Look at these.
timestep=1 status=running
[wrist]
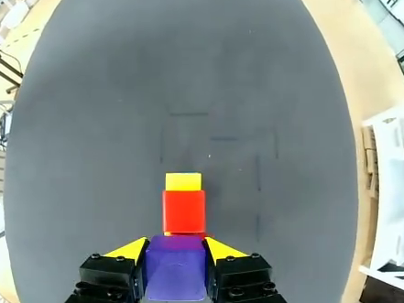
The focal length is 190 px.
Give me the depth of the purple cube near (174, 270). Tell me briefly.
It's about 3.5 inches away.
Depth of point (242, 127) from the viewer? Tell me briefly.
Somewhere near 10.6 inches.
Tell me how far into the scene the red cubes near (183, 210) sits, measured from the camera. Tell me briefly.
Around 5.1 inches.
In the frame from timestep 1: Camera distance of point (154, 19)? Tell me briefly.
Around 11.9 inches.
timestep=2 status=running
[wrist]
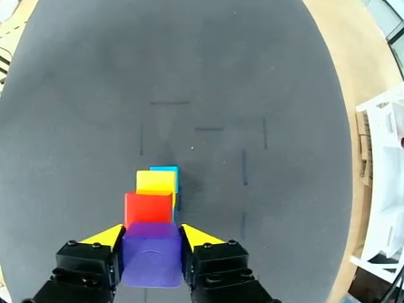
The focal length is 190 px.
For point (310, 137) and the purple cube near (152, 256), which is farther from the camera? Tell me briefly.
That would be point (310, 137).
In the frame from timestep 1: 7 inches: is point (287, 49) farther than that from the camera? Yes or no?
Yes
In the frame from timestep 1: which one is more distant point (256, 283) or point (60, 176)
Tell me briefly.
Point (60, 176) is the farther one.
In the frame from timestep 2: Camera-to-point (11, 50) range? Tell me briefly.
Depth: 39.1 inches.
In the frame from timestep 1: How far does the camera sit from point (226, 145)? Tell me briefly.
Estimated at 10.4 inches.
